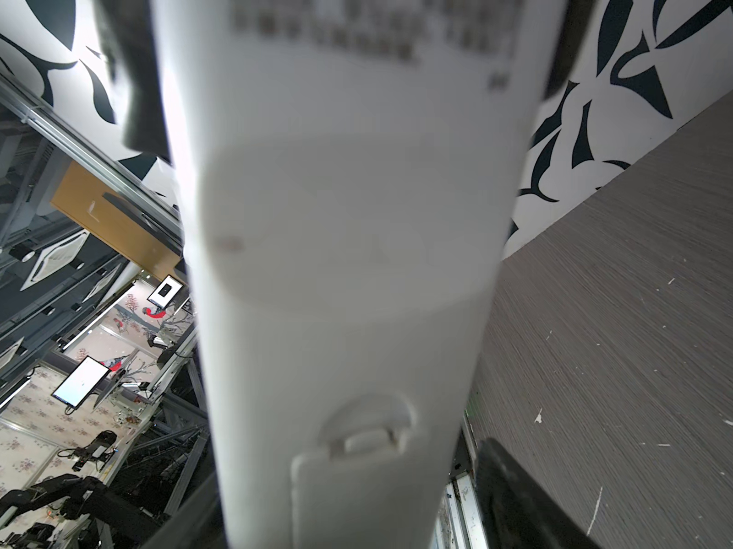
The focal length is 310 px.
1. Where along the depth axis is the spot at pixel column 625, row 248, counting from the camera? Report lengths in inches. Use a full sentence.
Along the camera's viewing axis, the spot at pixel column 625, row 248 is 18.9 inches out.
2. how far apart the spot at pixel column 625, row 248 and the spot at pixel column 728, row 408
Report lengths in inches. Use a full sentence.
Between the spot at pixel column 625, row 248 and the spot at pixel column 728, row 408, the distance is 9.7 inches.
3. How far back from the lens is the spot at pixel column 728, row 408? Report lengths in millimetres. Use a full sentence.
The distance between the lens and the spot at pixel column 728, row 408 is 300 millimetres.
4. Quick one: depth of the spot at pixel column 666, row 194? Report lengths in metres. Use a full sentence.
From the viewpoint of this photo, the spot at pixel column 666, row 194 is 0.484 metres away.
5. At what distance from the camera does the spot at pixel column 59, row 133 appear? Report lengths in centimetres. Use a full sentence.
Measured from the camera, the spot at pixel column 59, row 133 is 59.8 centimetres away.
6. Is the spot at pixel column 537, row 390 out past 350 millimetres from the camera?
yes
